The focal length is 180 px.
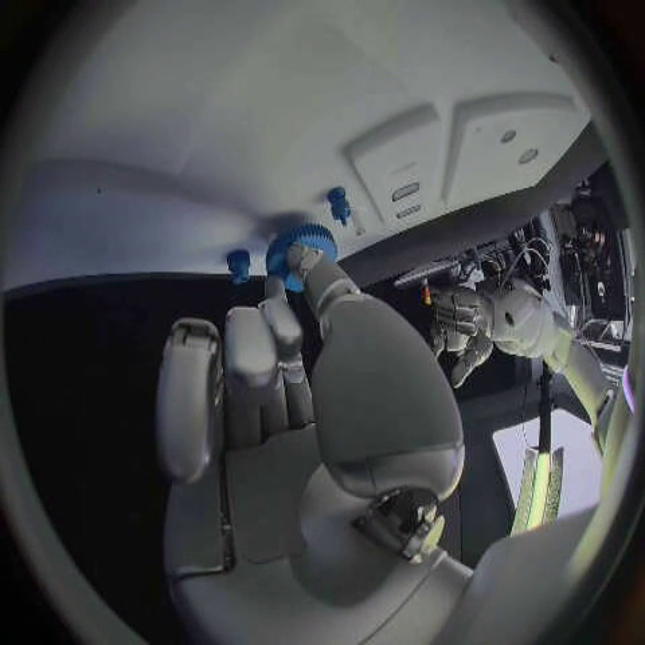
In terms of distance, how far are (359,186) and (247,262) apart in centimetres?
10.9

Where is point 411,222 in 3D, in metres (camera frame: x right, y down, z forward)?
(0.109, -0.094, 0.181)

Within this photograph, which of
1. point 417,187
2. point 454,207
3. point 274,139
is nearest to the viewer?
point 274,139

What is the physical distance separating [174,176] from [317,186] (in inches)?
3.29

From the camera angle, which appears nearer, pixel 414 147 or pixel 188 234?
pixel 414 147

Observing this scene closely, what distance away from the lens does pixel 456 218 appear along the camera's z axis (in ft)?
0.630

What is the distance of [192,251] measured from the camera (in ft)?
0.393

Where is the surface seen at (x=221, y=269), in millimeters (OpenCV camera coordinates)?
(-103, -44, 170)

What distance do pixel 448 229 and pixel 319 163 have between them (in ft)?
0.850

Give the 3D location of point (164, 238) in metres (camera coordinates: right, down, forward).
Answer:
(-0.105, -0.045, 0.090)

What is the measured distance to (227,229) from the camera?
0.115 m

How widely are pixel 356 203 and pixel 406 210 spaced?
5.0cm

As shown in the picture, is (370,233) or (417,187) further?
(370,233)

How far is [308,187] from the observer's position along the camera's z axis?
103 mm

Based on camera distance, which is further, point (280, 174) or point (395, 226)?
point (395, 226)

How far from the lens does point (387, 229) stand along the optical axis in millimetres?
198

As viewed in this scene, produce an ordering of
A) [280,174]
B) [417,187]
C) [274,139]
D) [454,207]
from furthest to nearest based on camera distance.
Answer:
[454,207] > [417,187] > [280,174] > [274,139]

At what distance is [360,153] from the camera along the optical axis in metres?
0.077

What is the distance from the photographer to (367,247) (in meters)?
0.247

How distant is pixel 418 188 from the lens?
0.112m

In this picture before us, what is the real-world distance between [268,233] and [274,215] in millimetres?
22

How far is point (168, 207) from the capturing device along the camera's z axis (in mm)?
71

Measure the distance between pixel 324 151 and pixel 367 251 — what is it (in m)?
0.202
